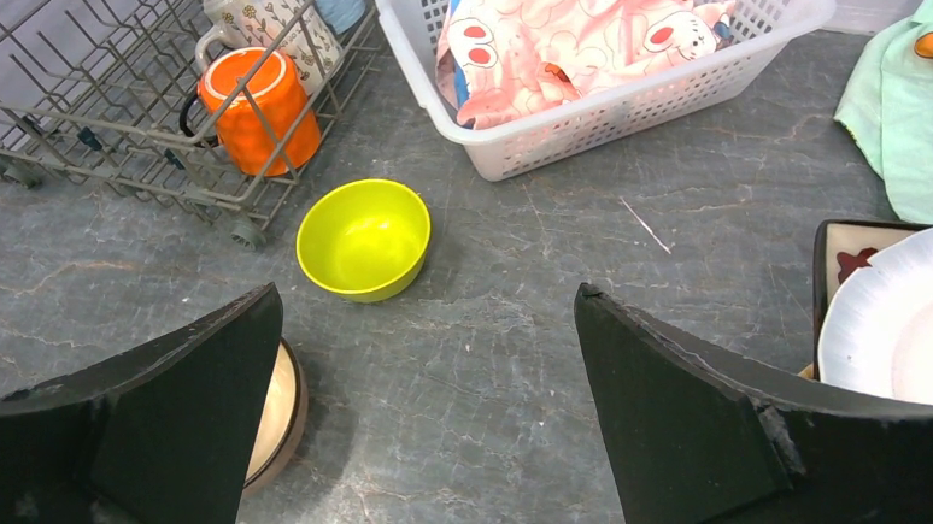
From the camera's view, to sweep the orange mug away from the gripper, do you sweep to the right?
No
If the gripper drifted off the thin white scratch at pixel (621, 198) and ended up over the orange mug, which way did it drift, left or right?
Left
With the camera's rightward direction counted as positive, is the sideways correction the gripper needs to line up with the thin white scratch negative or positive?
Positive
